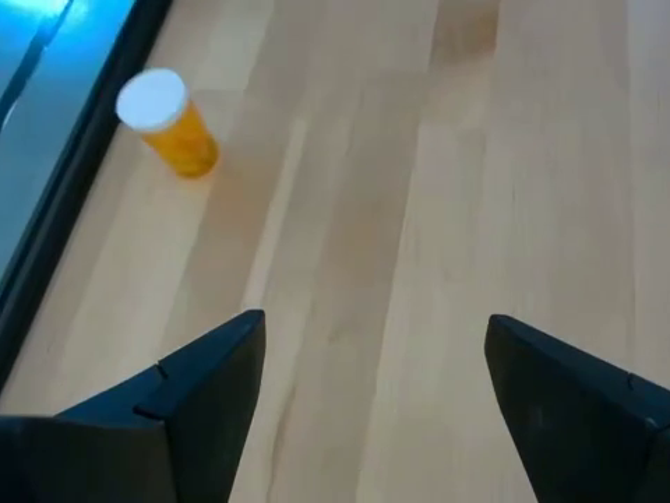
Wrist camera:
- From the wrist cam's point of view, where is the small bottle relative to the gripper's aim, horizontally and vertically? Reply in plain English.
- Move 12.2 cm left and 4.4 cm up.
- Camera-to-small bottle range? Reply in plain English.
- Around 27.9 cm.
